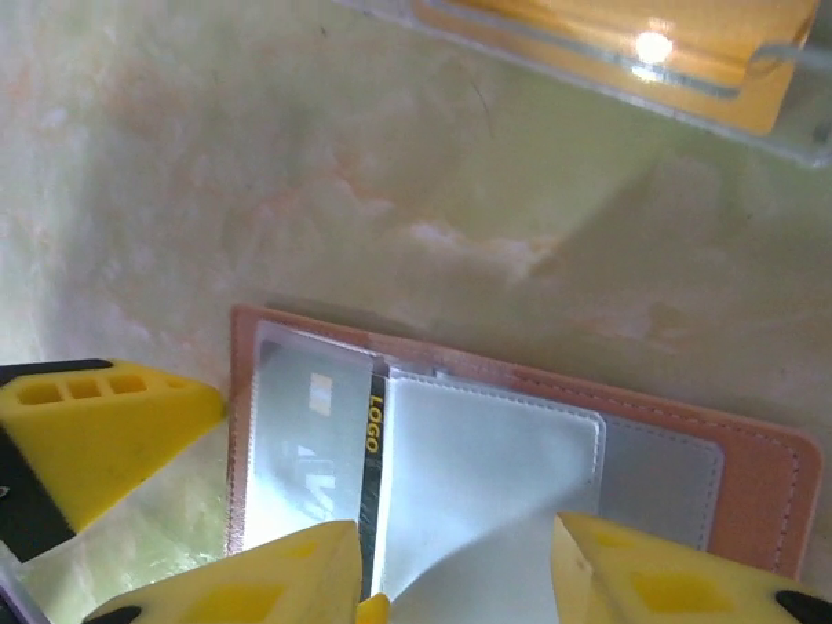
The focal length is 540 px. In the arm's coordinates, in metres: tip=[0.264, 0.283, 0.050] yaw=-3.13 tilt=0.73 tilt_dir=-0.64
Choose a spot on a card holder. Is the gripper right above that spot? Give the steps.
Card holder: pixel (751, 469)
Where the gripper would land: (531, 495)
Error right in the image ≈ 0.042 m
Error up in the image ≈ 0.010 m
Image right, in the arm's axes = (cos(yaw), sin(yaw)) = (cos(-3.13), sin(-3.13)) = (-1.000, -0.012)
Image up, in the arm's axes = (-sin(yaw), cos(yaw)) = (0.012, -1.000)
Move = error right × image right + error up × image up = 0.042 × (-1.000, -0.012) + 0.010 × (0.012, -1.000) = (-0.042, -0.011) m
Target = tip + move = (0.264, 0.283) + (-0.042, -0.011) = (0.222, 0.272) m
Distance to move = √((-0.042)² + (-0.011)²) = 0.043 m
Lined up (within 0.02 m)? 0.043 ≥ 0.02, so no
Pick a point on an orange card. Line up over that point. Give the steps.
Orange card: pixel (619, 42)
Where the gripper would land: (531, 495)
Error right in the image ≈ 0.023 m
Error up in the image ≈ 0.088 m
Image right, in the arm's axes = (cos(yaw), sin(yaw)) = (cos(-3.13), sin(-3.13)) = (-1.000, -0.012)
Image up, in the arm's axes = (-sin(yaw), cos(yaw)) = (0.012, -1.000)
Move = error right × image right + error up × image up = 0.023 × (-1.000, -0.012) + 0.088 × (0.012, -1.000) = (-0.022, -0.088) m
Target = tip + move = (0.264, 0.283) + (-0.022, -0.088) = (0.242, 0.195) m
Distance to move = √((-0.022)² + (-0.088)²) = 0.091 m
Lined up already (within 0.02 m)? 0.091 ≥ 0.02, so no
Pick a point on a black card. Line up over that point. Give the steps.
Black card: pixel (369, 427)
Where the gripper would land: (531, 495)
Error right in the image ≈ -0.044 m
Error up in the image ≈ 0.012 m
Image right, in the arm's axes = (cos(yaw), sin(yaw)) = (cos(-3.13), sin(-3.13)) = (-1.000, -0.012)
Image up, in the arm's axes = (-sin(yaw), cos(yaw)) = (0.012, -1.000)
Move = error right × image right + error up × image up = -0.044 × (-1.000, -0.012) + 0.012 × (0.012, -1.000) = (0.044, -0.011) m
Target = tip + move = (0.264, 0.283) + (0.044, -0.011) = (0.308, 0.272) m
Distance to move = √(0.044² + (-0.011)²) = 0.045 m
Lined up already (within 0.02 m)? 0.045 ≥ 0.02, so no
